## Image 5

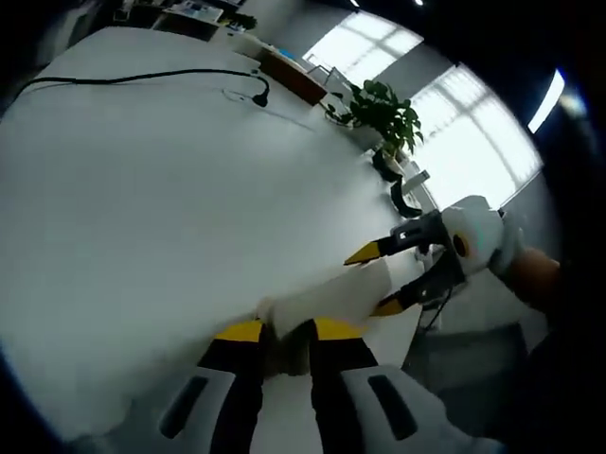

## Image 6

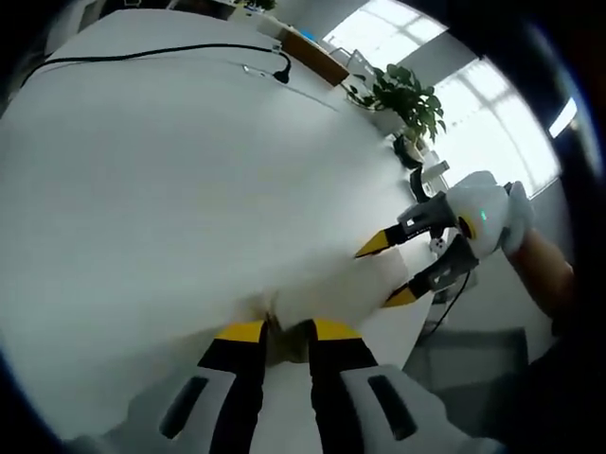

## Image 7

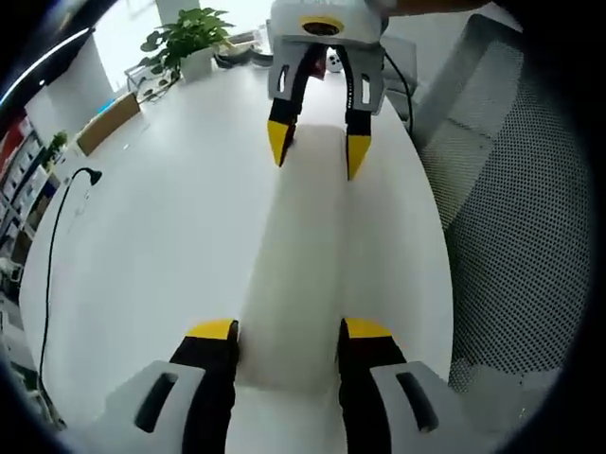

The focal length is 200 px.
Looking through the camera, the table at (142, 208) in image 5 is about 5.1 inches away.
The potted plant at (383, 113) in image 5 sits 28.7 inches from the camera.
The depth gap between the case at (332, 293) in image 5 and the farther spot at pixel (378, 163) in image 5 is 28.1 inches.
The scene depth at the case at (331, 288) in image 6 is 6.1 inches.
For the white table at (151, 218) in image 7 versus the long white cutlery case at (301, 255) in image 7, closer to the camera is the long white cutlery case.
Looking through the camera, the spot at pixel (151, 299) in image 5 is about 4.2 inches away.
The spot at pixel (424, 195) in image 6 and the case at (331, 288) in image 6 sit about 26.8 inches from each other.
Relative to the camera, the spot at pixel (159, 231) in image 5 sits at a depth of 5.3 inches.
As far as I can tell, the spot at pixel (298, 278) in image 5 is 8.2 inches from the camera.
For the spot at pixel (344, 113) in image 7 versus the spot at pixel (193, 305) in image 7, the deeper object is the spot at pixel (344, 113) in image 7.
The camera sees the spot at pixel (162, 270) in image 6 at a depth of 4.3 inches.
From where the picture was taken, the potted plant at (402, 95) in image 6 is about 24.7 inches away.
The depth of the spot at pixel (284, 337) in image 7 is 3.7 inches.
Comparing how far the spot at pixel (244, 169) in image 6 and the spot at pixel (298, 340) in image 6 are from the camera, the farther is the spot at pixel (244, 169) in image 6.
